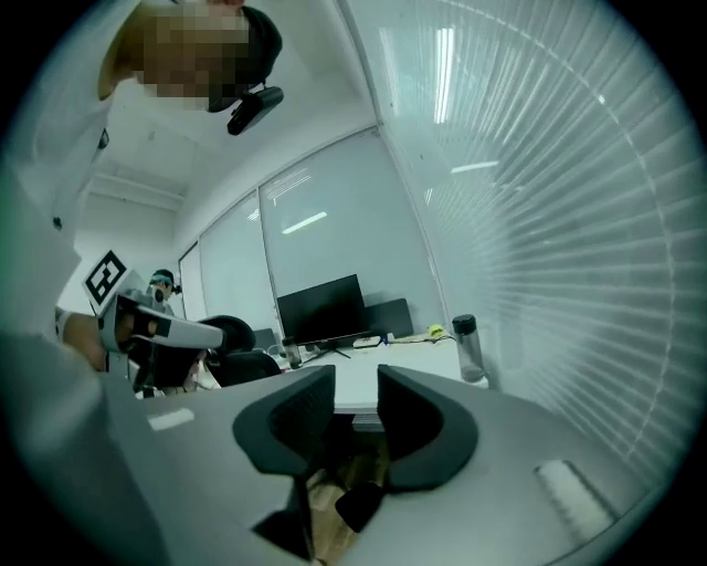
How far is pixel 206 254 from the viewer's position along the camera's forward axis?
171.6 cm

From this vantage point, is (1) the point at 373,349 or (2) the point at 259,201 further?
(2) the point at 259,201

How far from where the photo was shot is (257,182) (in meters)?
1.403

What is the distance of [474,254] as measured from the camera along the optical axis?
17.76 inches

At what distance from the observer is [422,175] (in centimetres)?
66.1

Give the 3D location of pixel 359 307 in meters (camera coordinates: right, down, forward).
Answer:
(0.038, 0.135, 0.981)

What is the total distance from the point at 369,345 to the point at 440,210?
0.783 m

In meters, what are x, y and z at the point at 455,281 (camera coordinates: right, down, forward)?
(0.479, -0.017, 0.711)

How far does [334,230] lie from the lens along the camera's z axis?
3.890ft

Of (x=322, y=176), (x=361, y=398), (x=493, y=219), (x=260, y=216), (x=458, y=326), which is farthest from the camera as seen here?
(x=260, y=216)

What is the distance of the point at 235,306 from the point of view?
152.8 centimetres

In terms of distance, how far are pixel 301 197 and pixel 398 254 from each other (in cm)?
92.6

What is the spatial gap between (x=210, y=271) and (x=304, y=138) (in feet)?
5.965

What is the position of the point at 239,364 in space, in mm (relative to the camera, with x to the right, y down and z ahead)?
(-397, 276, 487)

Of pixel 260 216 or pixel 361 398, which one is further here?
pixel 260 216

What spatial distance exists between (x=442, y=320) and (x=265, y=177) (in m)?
1.956

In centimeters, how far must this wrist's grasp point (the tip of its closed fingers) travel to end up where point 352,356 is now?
90.5

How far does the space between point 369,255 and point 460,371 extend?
845mm

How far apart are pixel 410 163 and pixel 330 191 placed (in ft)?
2.132

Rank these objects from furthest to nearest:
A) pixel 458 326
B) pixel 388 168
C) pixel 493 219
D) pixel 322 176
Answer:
pixel 322 176 > pixel 388 168 > pixel 458 326 > pixel 493 219

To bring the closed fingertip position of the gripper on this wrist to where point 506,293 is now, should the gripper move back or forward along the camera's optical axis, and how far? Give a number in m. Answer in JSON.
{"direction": "forward", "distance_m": 0.218}

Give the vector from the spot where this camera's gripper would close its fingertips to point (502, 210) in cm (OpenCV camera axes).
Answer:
(30.9, -20.5, 15.1)

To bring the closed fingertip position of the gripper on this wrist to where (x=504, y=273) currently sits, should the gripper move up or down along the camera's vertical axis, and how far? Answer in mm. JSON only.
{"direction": "up", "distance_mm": 80}

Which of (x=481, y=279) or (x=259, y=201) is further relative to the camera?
(x=259, y=201)

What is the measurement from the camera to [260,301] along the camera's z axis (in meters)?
1.411

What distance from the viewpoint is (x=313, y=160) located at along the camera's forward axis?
123.5 cm

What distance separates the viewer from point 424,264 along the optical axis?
1.000 m
